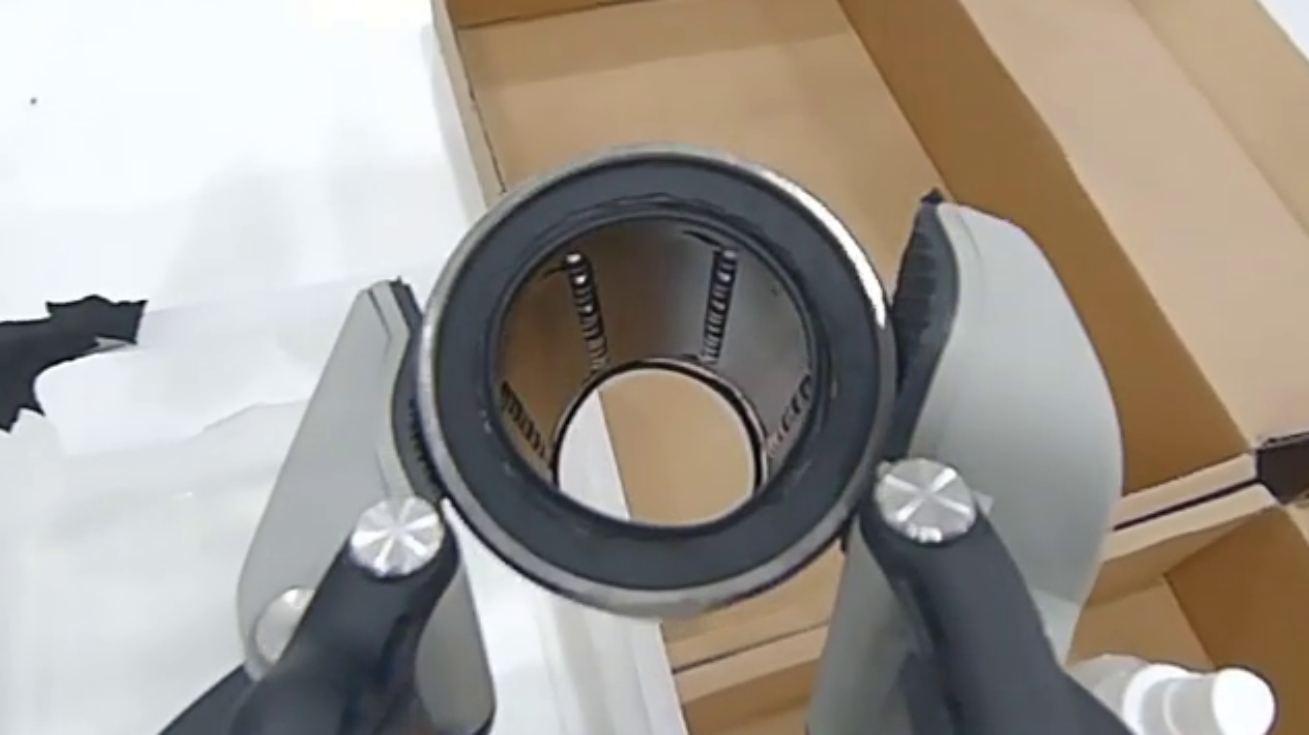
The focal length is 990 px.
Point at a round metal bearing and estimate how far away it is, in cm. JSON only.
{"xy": [645, 566], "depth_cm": 10.3}
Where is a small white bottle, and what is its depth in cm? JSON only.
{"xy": [1202, 707], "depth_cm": 20.3}
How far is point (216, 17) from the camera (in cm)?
45.9
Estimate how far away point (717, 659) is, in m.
0.267
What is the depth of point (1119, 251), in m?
0.359
